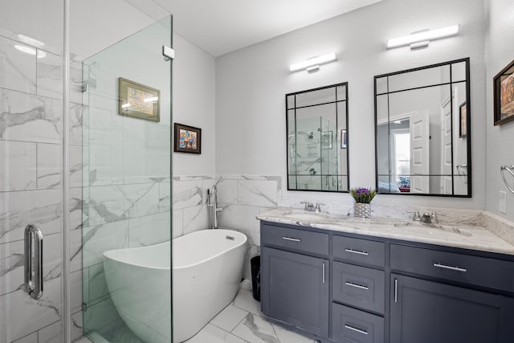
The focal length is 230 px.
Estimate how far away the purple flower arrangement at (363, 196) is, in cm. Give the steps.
Edge pixels: (350, 192), (376, 194)
Actual size: about 22.2 cm
Size in pixels = sqrt((376 - 350)^2 + (194 - 192)^2) = 26 px
Depth = focal length * actual size / size in pixels = 230 * 22.2 / 26 = 196.4 cm
